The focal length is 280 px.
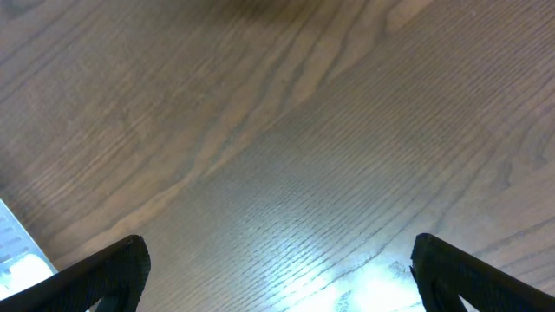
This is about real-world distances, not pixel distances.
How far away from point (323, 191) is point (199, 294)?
174 millimetres

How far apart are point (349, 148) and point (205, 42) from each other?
17.1 cm

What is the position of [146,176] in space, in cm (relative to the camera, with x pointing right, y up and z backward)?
(-13.3, -2.2, -29.1)

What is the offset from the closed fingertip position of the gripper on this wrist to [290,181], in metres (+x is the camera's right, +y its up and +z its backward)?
(0.015, 0.009, -0.183)

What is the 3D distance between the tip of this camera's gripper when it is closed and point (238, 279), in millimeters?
226

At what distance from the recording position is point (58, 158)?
0.978ft

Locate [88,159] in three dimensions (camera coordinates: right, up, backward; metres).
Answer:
(-0.197, -0.005, -0.295)

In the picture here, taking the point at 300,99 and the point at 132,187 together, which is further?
the point at 132,187

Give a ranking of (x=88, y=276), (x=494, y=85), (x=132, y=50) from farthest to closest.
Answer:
(x=132, y=50) → (x=494, y=85) → (x=88, y=276)

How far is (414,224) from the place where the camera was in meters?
0.272

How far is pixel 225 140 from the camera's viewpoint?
27.9 cm

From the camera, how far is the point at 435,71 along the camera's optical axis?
0.253 m

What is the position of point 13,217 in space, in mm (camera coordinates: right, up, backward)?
(-289, -70, -308)

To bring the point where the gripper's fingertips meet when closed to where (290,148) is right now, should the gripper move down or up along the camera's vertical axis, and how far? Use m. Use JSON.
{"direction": "up", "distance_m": 0.041}

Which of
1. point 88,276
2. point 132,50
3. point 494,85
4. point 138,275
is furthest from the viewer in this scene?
point 132,50

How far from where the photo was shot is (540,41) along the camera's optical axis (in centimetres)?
24.2

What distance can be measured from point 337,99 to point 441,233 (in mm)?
164

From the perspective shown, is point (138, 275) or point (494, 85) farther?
point (494, 85)

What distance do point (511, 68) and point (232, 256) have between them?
31.6cm

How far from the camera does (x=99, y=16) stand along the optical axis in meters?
0.276

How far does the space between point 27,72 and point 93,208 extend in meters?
0.157

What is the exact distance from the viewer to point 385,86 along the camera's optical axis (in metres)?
0.259

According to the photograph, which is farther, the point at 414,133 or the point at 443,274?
the point at 414,133

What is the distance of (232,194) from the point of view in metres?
0.285

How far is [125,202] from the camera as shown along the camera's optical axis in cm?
29.7

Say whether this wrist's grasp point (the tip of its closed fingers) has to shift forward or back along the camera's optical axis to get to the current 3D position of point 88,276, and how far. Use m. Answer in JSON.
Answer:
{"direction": "back", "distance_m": 0.025}

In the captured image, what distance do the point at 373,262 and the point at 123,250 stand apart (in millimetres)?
255
